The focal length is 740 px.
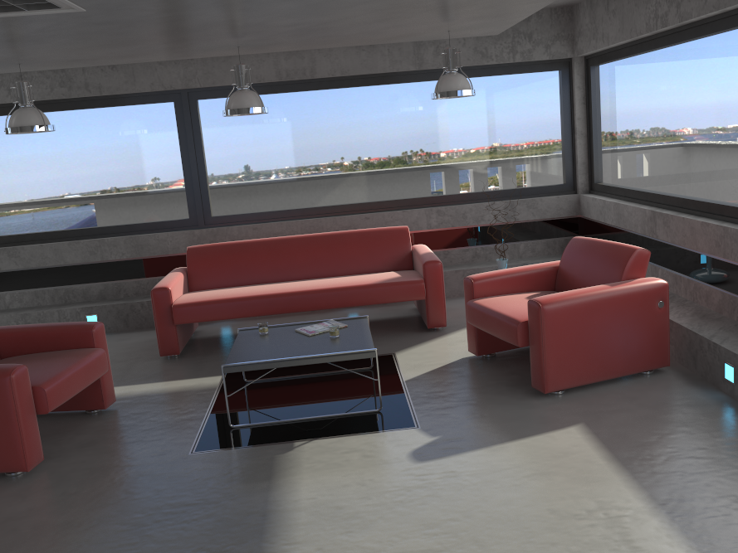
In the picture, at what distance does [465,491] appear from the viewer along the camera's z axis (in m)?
3.75

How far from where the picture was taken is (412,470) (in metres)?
4.04

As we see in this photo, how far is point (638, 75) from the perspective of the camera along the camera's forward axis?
6.80 metres

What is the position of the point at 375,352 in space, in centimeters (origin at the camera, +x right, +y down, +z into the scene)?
(4, 50, 483)

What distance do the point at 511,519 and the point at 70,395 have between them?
2895mm

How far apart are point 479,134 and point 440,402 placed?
408cm

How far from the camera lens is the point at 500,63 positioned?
7.93 m

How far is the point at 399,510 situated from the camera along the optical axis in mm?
3628

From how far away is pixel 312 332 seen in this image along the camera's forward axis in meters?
5.42

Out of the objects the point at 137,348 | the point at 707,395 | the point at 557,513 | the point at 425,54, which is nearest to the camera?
the point at 557,513

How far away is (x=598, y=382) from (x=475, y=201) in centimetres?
355

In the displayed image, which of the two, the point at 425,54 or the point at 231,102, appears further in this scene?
the point at 425,54

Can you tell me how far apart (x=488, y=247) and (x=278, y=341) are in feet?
12.0

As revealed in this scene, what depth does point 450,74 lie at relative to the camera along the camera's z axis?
6.29 meters

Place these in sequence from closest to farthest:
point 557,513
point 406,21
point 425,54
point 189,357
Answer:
1. point 557,513
2. point 406,21
3. point 189,357
4. point 425,54

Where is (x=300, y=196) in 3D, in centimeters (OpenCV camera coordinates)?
(-75, -89, 817)

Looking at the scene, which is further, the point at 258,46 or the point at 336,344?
the point at 258,46

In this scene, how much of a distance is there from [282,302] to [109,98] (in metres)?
3.16

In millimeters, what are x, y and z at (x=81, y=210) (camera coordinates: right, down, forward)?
(-3117, -722, 8060)

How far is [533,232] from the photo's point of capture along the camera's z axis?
826 centimetres

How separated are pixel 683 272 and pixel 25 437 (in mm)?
4915

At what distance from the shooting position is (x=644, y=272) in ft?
17.0

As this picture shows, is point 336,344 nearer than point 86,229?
Yes
